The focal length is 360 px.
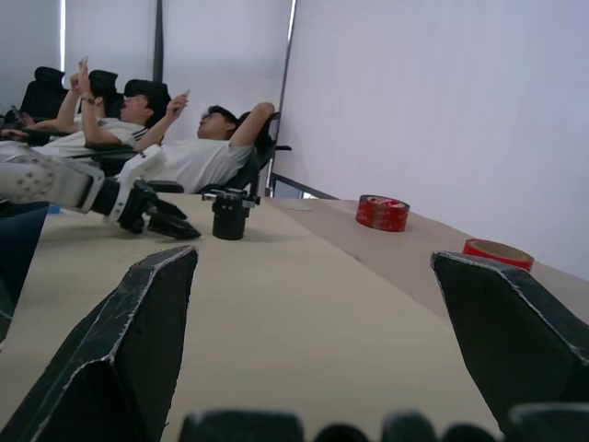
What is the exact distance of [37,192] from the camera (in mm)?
428

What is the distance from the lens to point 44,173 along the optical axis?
0.426 m

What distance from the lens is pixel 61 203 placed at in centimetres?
44.7

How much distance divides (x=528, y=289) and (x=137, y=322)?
2.95 inches

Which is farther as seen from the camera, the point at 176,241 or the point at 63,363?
the point at 176,241

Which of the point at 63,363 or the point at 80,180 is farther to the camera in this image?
the point at 80,180

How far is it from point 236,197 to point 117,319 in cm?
45.3

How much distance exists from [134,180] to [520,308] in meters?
0.498

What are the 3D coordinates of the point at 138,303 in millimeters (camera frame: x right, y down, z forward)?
(-29, 16, 66)

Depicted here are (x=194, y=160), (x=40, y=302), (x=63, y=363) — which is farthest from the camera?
(x=194, y=160)

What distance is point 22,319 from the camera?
28.2 cm

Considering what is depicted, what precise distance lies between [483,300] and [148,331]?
71 millimetres

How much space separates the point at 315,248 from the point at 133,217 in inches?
10.31

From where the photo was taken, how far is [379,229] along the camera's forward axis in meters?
0.723

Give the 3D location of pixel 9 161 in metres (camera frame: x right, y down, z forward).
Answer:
(-0.328, -0.064, 0.404)

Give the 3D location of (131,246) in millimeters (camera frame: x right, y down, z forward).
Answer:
(-206, 35, 442)

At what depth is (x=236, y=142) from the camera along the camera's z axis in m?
1.469

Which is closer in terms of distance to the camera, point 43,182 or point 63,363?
point 63,363

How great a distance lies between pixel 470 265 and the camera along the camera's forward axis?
0.086m

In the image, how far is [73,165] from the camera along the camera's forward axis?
1.482 ft

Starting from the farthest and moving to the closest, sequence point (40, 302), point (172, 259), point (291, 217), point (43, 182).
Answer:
point (291, 217)
point (43, 182)
point (40, 302)
point (172, 259)

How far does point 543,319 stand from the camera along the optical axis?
0.211ft
